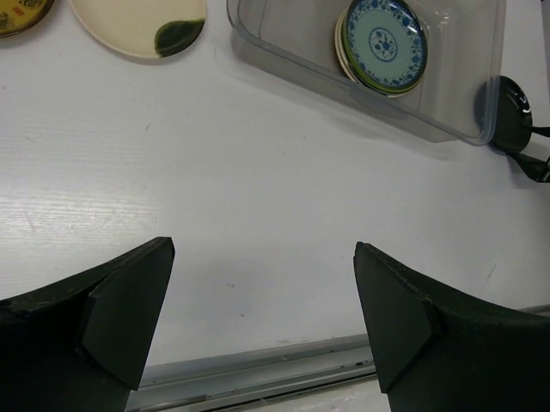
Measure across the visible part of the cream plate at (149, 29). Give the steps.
Physical size ~ 12.6 cm
Edges: (87, 29), (201, 29)
Size in the image = 201 - 87 = 114 px
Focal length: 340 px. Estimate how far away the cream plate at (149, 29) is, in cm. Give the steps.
Depth = focal length * physical size / size in the image = 340 * 12.6 / 114 = 37.6 cm
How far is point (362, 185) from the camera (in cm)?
50.0
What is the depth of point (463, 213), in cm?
58.0
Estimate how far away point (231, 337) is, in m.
0.41
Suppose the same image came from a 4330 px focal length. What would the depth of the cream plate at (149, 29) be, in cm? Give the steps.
Depth = focal length * physical size / size in the image = 4330 * 12.6 / 114 = 478.6 cm
